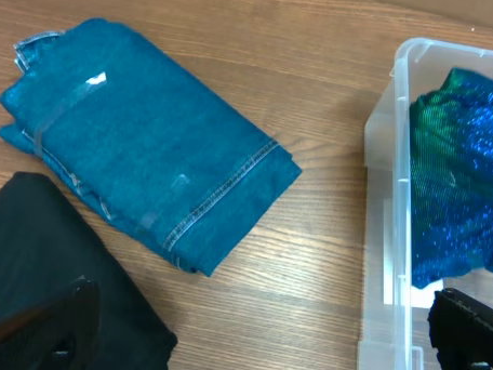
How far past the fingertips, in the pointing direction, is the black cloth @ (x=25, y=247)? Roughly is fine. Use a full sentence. Measured along the approach axis, the fingertips are short of the black cloth @ (x=25, y=247) by 8 in.
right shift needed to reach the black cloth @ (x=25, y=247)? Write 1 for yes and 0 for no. 0
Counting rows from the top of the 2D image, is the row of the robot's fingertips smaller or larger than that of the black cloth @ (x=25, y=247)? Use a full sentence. The row number is larger for the robot's fingertips.
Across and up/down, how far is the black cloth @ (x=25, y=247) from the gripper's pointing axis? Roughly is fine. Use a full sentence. The sideways and vertical offset from the gripper's axis to the black cloth @ (x=25, y=247) is 9 in left and 5 in down.
